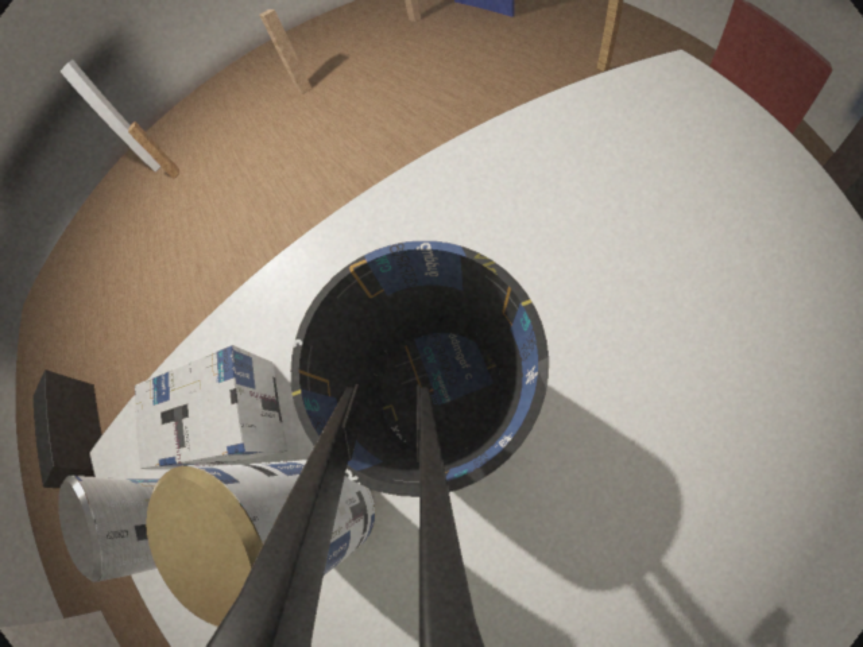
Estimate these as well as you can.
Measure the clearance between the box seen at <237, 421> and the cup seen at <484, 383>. 70 millimetres
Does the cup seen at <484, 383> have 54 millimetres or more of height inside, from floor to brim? Yes
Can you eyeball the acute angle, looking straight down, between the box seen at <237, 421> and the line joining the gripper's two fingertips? 16°
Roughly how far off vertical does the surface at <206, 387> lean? 90°
